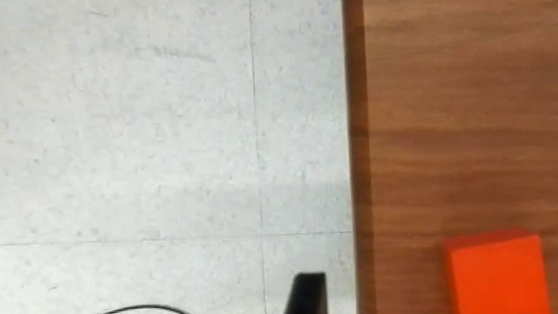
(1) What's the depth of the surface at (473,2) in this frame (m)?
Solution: 0.232 metres
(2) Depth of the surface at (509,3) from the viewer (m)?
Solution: 0.230 metres
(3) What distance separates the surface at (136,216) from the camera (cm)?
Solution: 102.2 centimetres
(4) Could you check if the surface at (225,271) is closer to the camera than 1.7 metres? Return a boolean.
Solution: true
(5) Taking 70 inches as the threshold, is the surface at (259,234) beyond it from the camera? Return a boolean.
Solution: false
